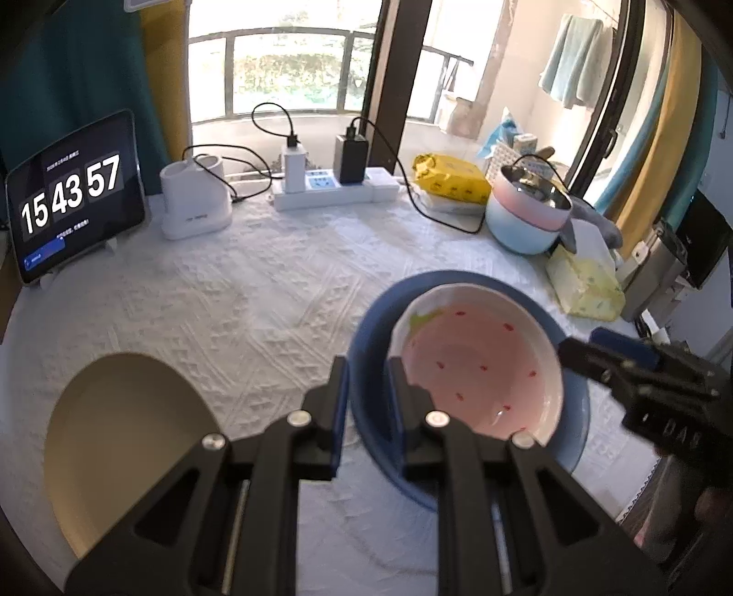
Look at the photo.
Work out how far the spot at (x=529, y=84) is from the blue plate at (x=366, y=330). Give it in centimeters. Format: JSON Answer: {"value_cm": 263.3}
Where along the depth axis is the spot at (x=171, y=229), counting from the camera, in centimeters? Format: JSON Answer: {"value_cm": 28.7}
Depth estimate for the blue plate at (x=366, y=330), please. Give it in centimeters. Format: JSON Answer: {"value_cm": 15.3}
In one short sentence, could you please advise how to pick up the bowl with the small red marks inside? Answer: Grip its rim gently and lift it slowly, keeping it level.
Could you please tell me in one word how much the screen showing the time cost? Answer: Unknown
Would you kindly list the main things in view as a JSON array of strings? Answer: ["screen showing a clock", "white power strip", "black cables", "yellow package", "stacked bowls", "tissue pack", "pink-lined bowl", "blue plate", "beige plate", "white tablecloth", "curtains", "hanging towels", "black gripper"]
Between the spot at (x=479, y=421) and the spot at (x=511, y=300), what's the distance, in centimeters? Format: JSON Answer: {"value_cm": 8.5}
